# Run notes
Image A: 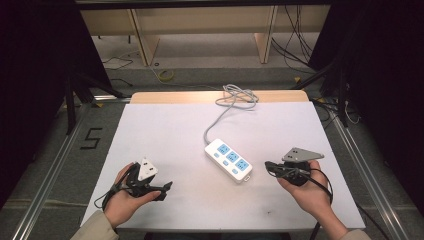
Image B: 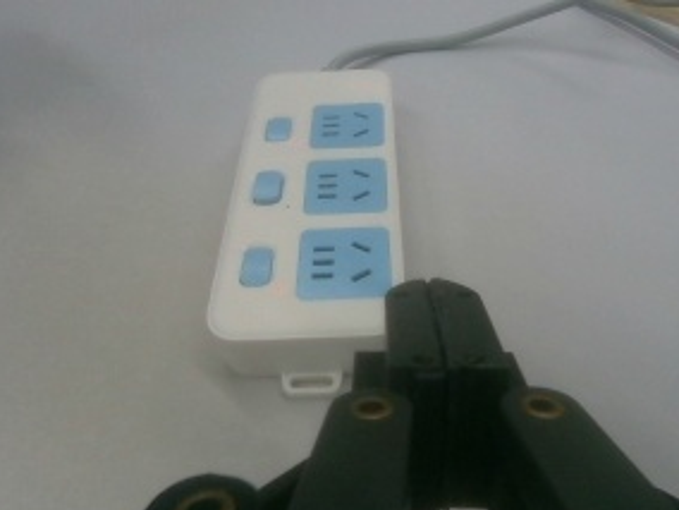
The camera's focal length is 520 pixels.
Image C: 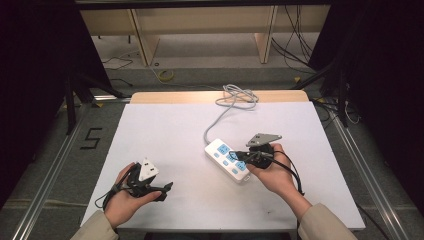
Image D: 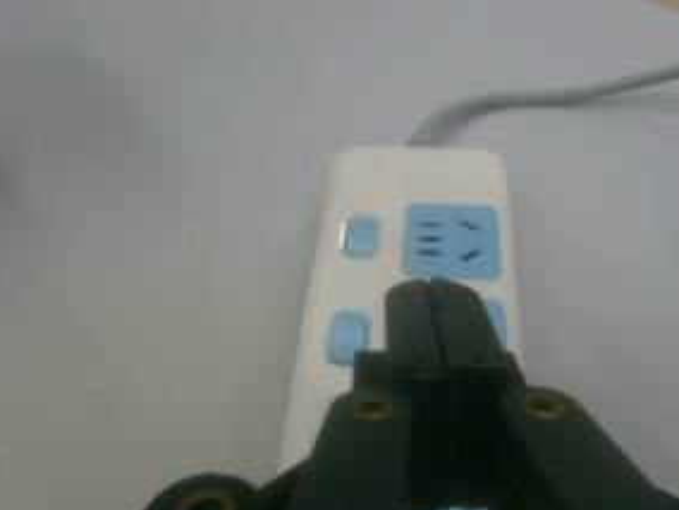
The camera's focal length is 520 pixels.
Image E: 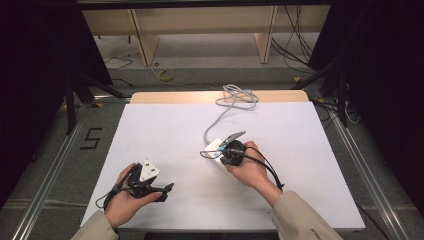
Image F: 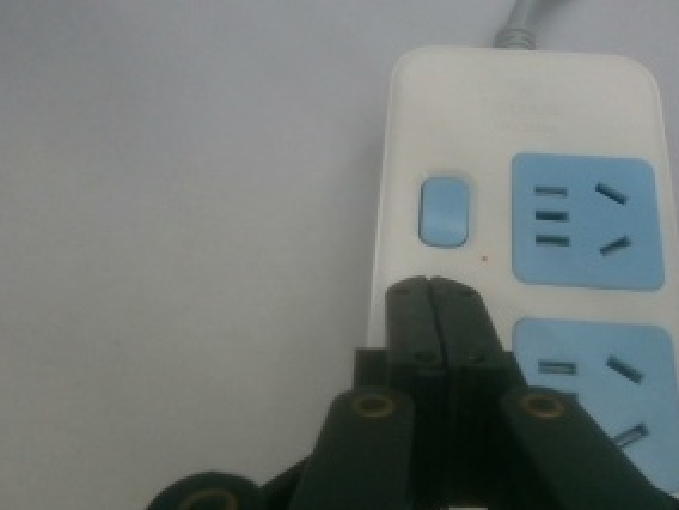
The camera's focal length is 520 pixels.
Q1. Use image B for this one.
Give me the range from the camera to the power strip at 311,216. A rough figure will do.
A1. The camera is separated from the power strip at 311,216 by 8 inches.

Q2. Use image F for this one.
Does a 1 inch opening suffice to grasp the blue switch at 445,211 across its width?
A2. yes

